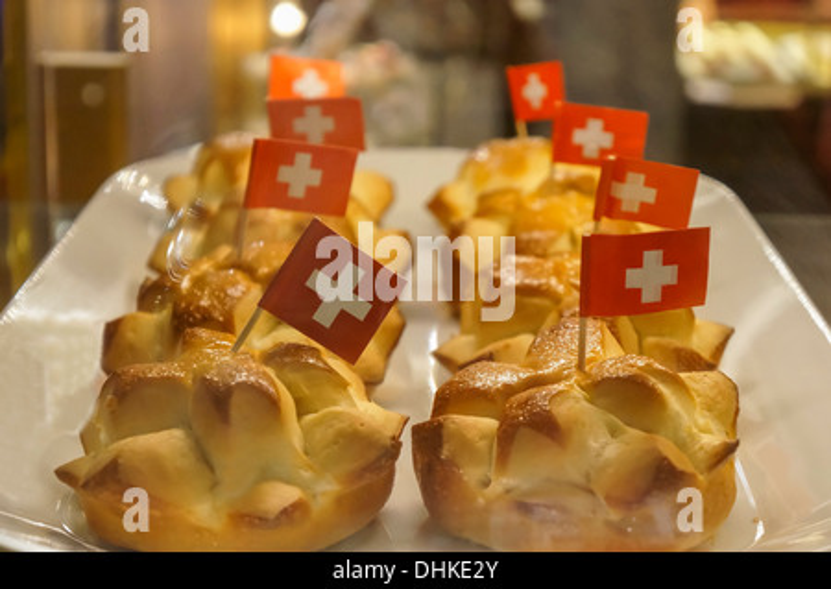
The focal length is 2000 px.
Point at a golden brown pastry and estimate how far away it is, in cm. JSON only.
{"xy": [237, 451], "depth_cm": 54.5}
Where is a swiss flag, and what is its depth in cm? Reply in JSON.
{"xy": [333, 292], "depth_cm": 56.9}
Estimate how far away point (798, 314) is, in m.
0.671
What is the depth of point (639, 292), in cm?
58.0
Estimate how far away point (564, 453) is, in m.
0.541
